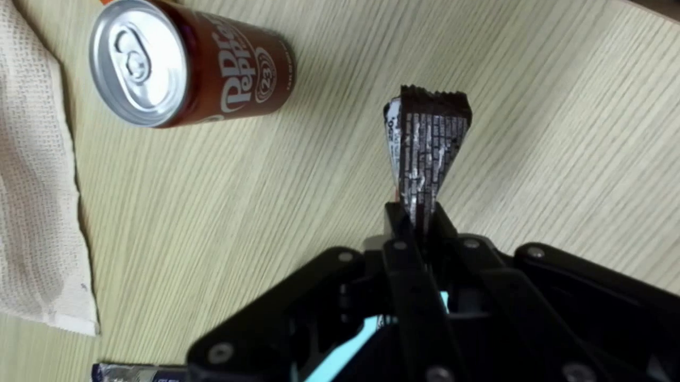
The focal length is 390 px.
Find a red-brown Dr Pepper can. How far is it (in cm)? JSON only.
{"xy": [189, 67], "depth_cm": 16.3}
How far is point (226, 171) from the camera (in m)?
0.292
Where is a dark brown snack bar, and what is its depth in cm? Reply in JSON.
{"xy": [428, 117], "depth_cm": 14.3}
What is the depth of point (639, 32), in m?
0.192
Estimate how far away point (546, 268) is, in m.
0.113
